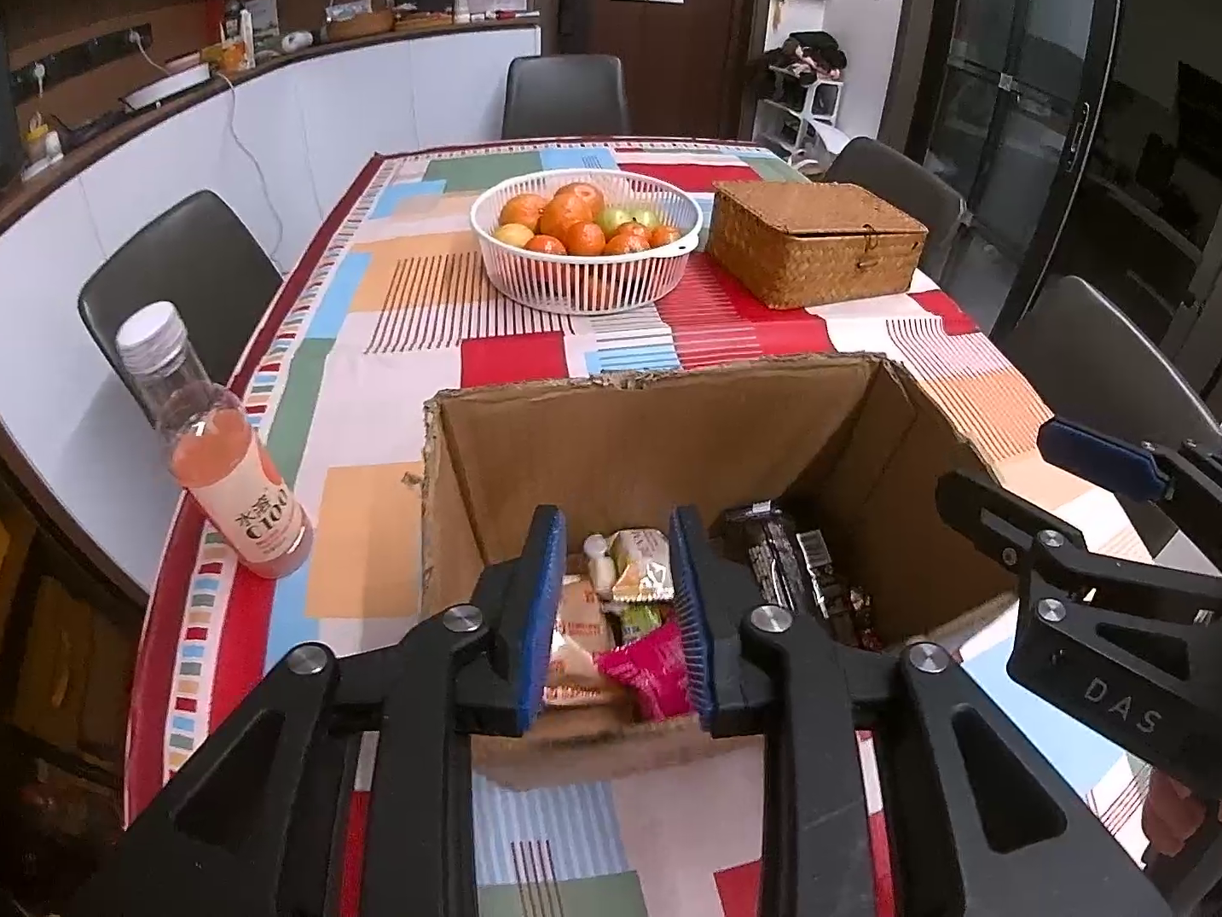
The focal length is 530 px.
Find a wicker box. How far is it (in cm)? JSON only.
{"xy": [800, 245], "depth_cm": 49.4}
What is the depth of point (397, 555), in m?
0.31
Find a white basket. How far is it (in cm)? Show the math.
Pixel: (553, 283)
Opposite edges: (478, 242), (697, 242)
Size in pixels = 697 - 478 = 219 px
Real size ~ 21.6 cm
Distance from the camera = focal length * real size / size in pixels = 530 * 21.6 / 219 = 52.3 cm
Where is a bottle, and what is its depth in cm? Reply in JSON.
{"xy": [217, 456], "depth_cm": 22.2}
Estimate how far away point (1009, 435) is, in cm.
41.5
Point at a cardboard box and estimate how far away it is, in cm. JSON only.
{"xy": [847, 433], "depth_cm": 28.4}
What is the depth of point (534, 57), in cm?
140.5
